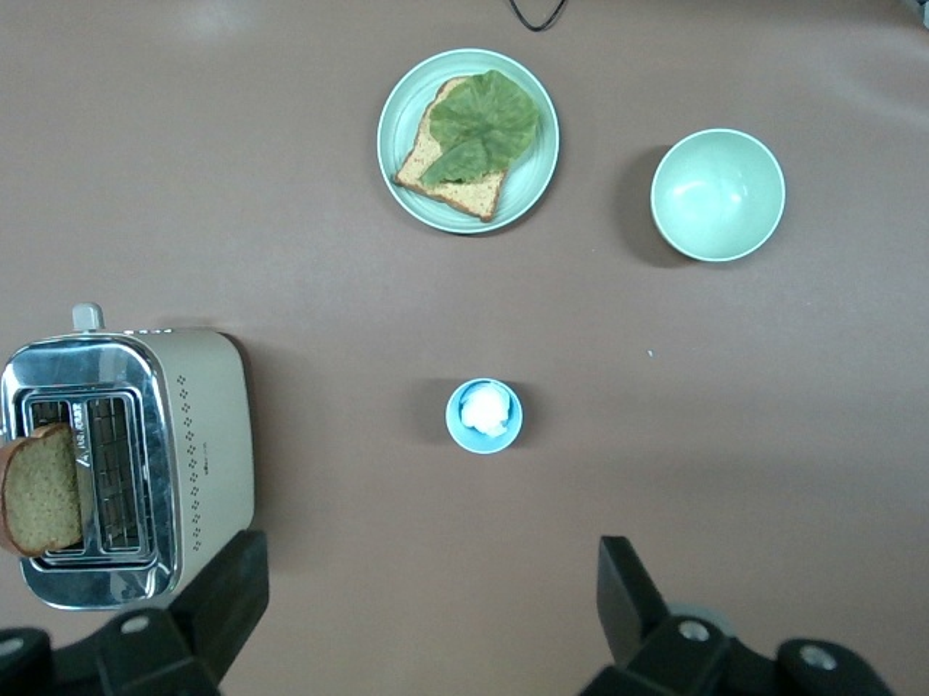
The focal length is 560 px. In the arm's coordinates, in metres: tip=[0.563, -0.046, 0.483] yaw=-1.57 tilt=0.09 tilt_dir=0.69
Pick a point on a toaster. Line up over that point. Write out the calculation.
Toaster: pixel (153, 399)
Where the gripper would land: (484, 400)
Gap right in the image: about -0.289 m
Gap up in the image: about 0.019 m
Image right, in the arm's axes = (cos(yaw), sin(yaw)) = (cos(-1.57), sin(-1.57)) = (0.001, -1.000)
Image up, in the arm's axes = (-sin(yaw), cos(yaw)) = (1.000, 0.001)
Move = gap right * image right + gap up * image up = -0.289 * (0.001, -1.000) + 0.019 * (1.000, 0.001) = (0.019, 0.289) m
Goal = tip + move = (0.563, -0.046) + (0.019, 0.289) = (0.582, 0.243) m
Distance to move = sqrt(0.019^2 + 0.289^2) = 0.290 m
Lined up before moving (within 0.02 m)? 0.290 >= 0.02, so no
